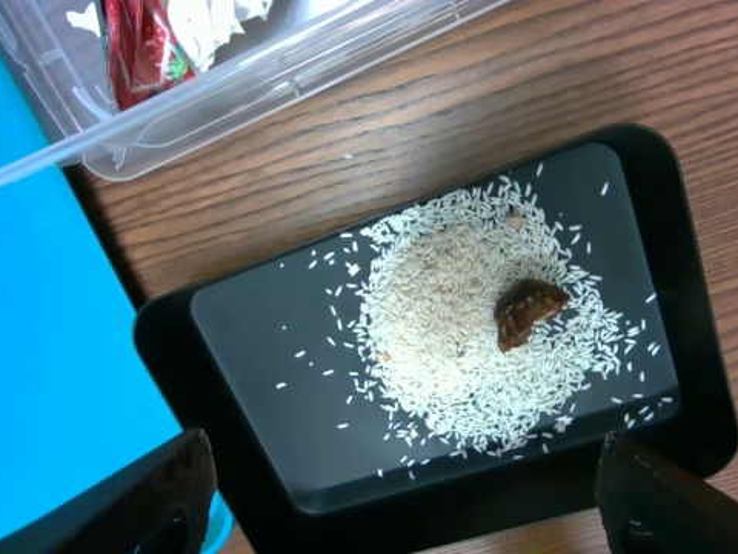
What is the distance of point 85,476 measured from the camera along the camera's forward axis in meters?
0.347

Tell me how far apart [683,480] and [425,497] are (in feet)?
0.871

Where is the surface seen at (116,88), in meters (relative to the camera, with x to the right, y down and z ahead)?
(-0.103, -0.077, 0.209)

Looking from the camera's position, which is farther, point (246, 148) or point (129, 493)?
point (246, 148)

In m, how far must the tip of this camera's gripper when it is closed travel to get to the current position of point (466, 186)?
0.185

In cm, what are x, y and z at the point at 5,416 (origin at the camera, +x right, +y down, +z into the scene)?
(-23.6, 9.1, 33.9)

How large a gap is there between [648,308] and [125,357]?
0.307m

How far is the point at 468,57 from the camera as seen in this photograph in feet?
0.788

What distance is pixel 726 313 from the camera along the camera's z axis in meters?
0.259

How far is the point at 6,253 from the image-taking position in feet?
0.994

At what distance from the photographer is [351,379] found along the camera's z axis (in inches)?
11.71

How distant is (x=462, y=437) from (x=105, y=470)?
0.781 ft

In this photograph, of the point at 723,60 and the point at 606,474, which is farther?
the point at 723,60

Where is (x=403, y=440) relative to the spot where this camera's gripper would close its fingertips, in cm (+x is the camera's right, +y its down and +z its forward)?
(1.5, 6.6, 21.1)

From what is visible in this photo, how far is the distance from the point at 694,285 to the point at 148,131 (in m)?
0.279

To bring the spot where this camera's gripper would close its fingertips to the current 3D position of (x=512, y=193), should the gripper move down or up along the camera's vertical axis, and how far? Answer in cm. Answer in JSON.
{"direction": "up", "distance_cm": 7.8}

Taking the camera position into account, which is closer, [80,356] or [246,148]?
[246,148]

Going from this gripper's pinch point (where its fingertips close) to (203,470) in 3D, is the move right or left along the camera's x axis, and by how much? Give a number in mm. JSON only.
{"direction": "left", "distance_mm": 36}

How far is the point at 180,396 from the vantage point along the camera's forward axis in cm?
27.9

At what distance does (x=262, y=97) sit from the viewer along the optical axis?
0.832 ft

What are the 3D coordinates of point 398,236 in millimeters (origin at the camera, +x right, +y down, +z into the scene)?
(17, -22, 268)

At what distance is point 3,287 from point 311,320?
0.612ft

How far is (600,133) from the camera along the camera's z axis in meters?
0.217

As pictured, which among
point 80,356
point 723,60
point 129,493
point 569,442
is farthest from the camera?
point 80,356

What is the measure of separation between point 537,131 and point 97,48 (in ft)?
0.738

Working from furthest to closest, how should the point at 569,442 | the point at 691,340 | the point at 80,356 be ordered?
1. the point at 80,356
2. the point at 569,442
3. the point at 691,340

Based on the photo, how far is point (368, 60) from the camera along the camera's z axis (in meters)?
0.245
